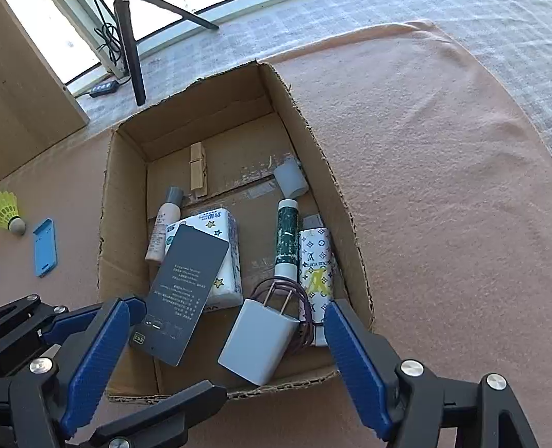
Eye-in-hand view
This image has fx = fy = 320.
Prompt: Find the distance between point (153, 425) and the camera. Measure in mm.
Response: 90 millimetres

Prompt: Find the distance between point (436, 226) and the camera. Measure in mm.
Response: 222 millimetres

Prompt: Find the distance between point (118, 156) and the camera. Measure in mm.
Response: 273 millimetres

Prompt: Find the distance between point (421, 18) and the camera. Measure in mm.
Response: 350 millimetres

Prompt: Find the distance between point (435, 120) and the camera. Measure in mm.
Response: 264 millimetres

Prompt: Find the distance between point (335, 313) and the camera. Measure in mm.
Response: 108 millimetres

